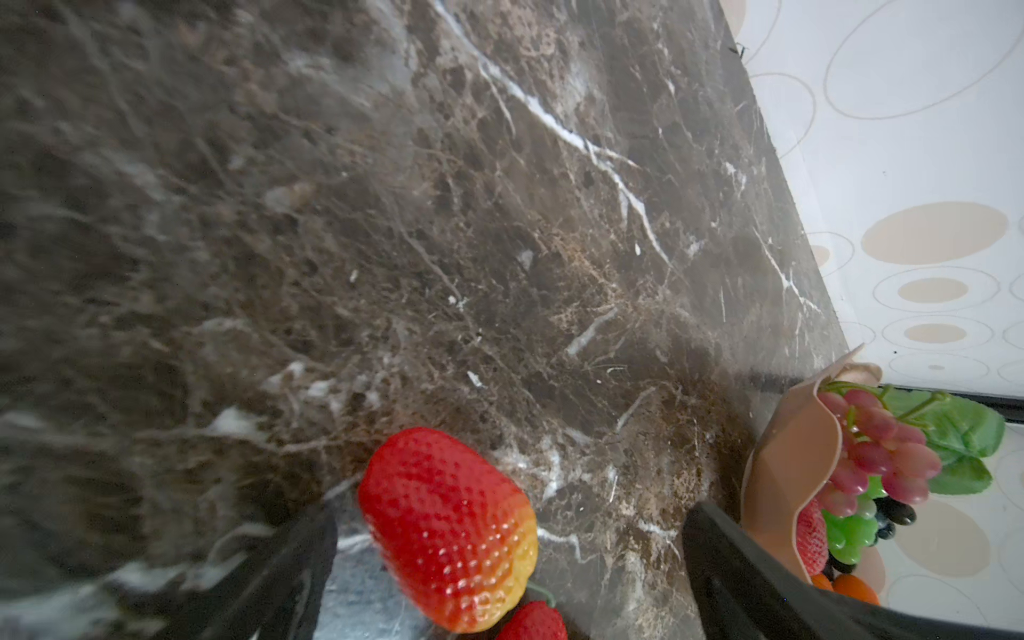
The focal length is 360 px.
In this picture, how far from the camera is the red strawberry at x=449, y=516? [m] No need to be exact. Format: JSON
=> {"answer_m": 0.09}
The length of the red strawberry at x=449, y=516 is what? [m] No need to be exact. Format: JSON
=> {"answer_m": 0.05}
